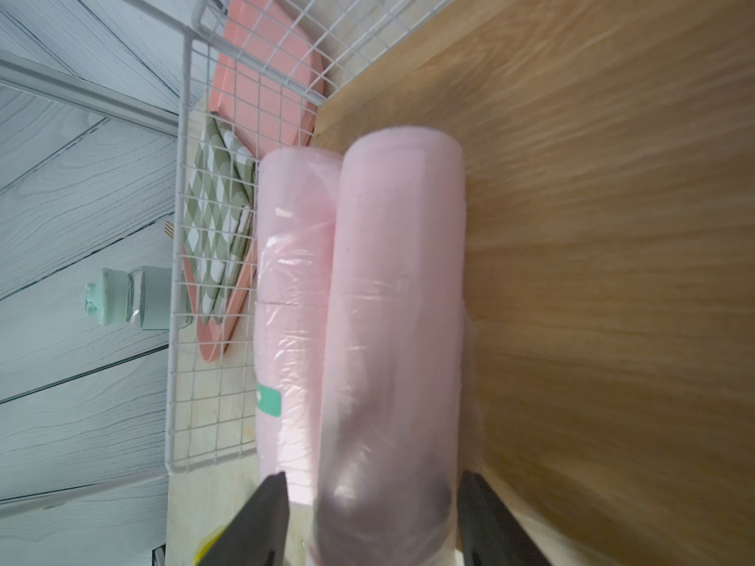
Q1. Moving the smooth light-brown wooden board @ <641, 122> horizontally to reach the pale pink cylindrical roll @ <297, 171>: right or left?
A1. left

Q2. Suppose the gripper extends 0.13 m forward. Do the fingertips end up beyond the point level with the pale pink cylindrical roll @ <297, 171>? Write 1 for yes and 0 for no.
A2. 1

Q3. Which way does the pale pink cylindrical roll @ <297, 171> need to move relative to the camera to reach the smooth light-brown wooden board @ <641, 122>, farther or closer?
A3. closer

